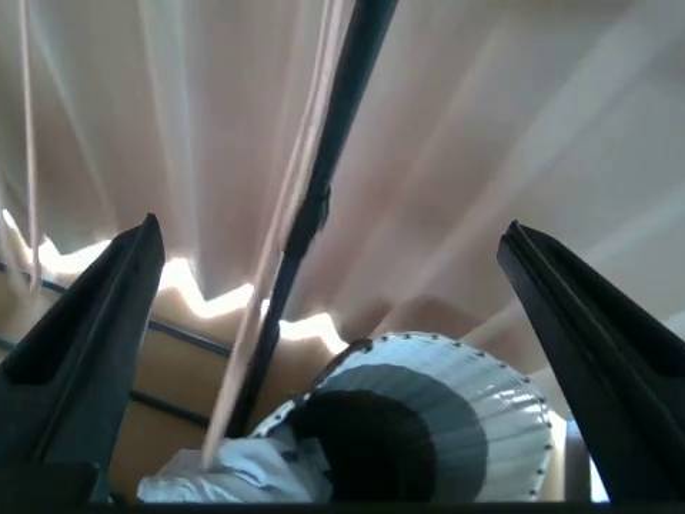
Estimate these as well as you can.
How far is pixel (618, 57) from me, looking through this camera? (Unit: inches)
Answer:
17.7in.
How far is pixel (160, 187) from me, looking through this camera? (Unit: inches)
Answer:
28.1in.
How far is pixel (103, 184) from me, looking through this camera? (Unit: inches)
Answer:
27.7in.
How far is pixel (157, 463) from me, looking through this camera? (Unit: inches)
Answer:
34.7in.
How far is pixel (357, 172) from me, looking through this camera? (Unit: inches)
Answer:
24.6in.
